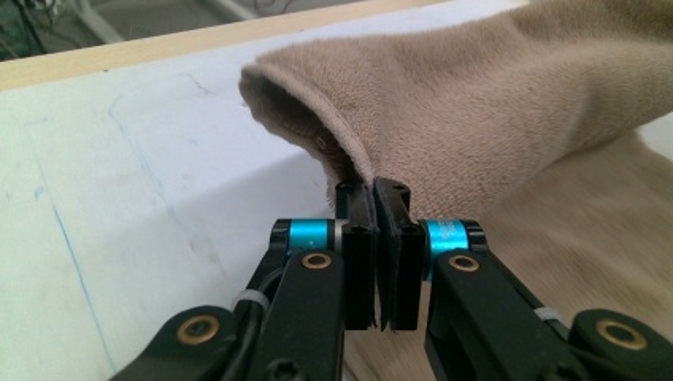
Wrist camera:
Operator: Point (638, 189) and point (215, 243): distance, in centimetres? Leave out the unit.
Robot: 32.8
Operator: Point (11, 108) and point (218, 76): distance, in centimetres? Leave out the unit.
Robot: 14.7
Operator: Point (569, 299) and point (161, 100): distance, in centimetres? Leave out the unit.
Robot: 32.1
Operator: How far off is point (278, 175) from whoever took this picture, in centimetres? Leave out the unit.
Robot: 24.1
